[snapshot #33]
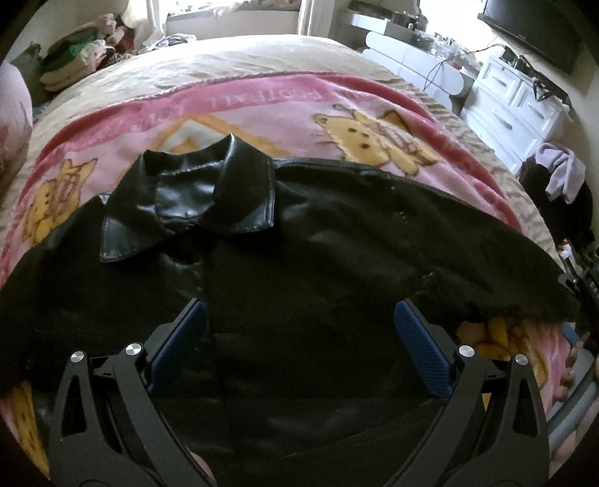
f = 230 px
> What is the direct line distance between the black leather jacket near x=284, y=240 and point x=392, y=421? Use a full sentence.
From the black leather jacket near x=284, y=240 to point x=392, y=421 it is 0.184 meters.
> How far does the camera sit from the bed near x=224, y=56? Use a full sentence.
Seen from the camera, the bed near x=224, y=56 lies at a depth of 0.620 meters.
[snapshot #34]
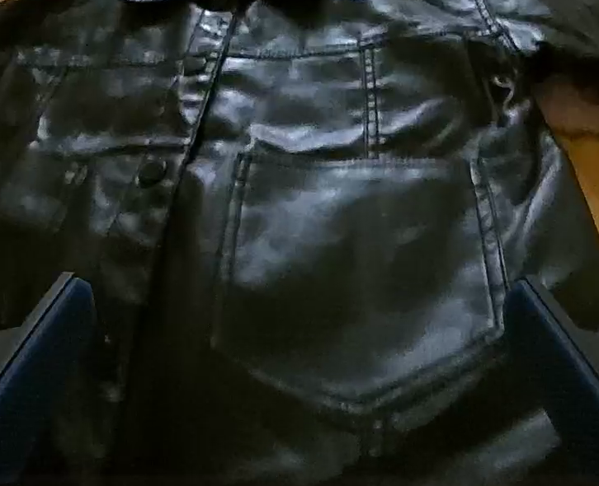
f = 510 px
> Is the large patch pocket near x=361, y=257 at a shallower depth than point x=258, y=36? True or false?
True.
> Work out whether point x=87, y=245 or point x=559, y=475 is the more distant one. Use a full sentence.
In this photo, of point x=87, y=245 and point x=559, y=475, the more distant one is point x=87, y=245.
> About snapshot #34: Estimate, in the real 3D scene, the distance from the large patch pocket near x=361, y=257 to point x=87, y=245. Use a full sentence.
The large patch pocket near x=361, y=257 and point x=87, y=245 sit about 0.136 meters from each other.
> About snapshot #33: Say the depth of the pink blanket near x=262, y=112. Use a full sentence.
The distance from the camera to the pink blanket near x=262, y=112 is 0.349 meters.
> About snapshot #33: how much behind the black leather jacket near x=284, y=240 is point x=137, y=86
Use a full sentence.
The front-to-back separation from the black leather jacket near x=284, y=240 back to point x=137, y=86 is 0.268 meters.
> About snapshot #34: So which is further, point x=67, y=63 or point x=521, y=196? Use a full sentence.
As for point x=67, y=63 and point x=521, y=196, the farther away is point x=67, y=63.
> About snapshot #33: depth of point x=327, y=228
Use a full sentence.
In camera coordinates, point x=327, y=228 has a depth of 0.212 meters.
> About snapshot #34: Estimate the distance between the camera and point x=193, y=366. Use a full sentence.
Along the camera's viewing axis, point x=193, y=366 is 0.202 meters out.
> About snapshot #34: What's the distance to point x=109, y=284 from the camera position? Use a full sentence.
The camera depth at point x=109, y=284 is 0.229 meters.
